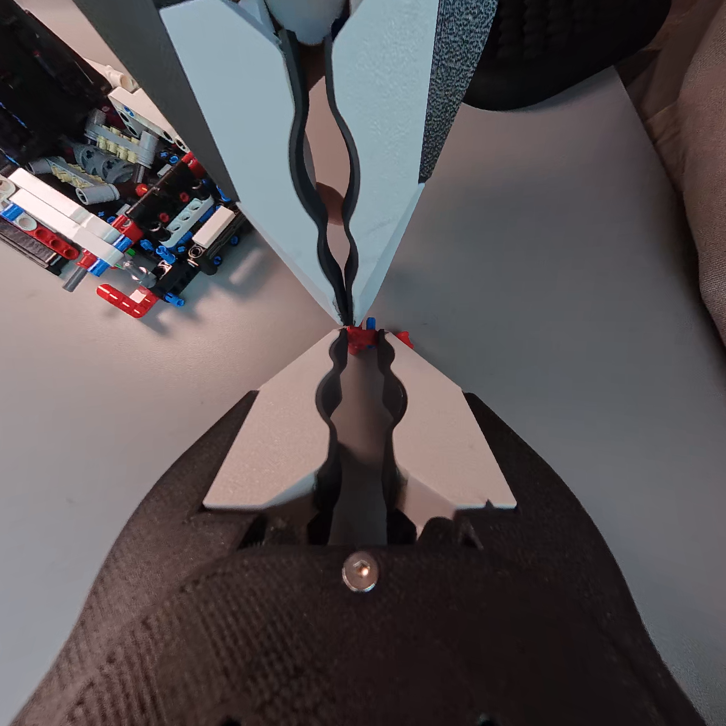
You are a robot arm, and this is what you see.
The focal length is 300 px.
Q: How far away does point (312, 275) sit from the point where this was shot, in centimetres? Digits only.
A: 11.4
Q: Between the blue pin at (371, 324) and point (422, 158), which is at greater depth?
A: blue pin at (371, 324)
Q: Which object has the greater depth, point (319, 556) or the red L-shaped beam at (125, 302)?
A: red L-shaped beam at (125, 302)
Q: 10 centimeters: is point (200, 491) farther than that from the camera? Answer yes or no.
A: No.
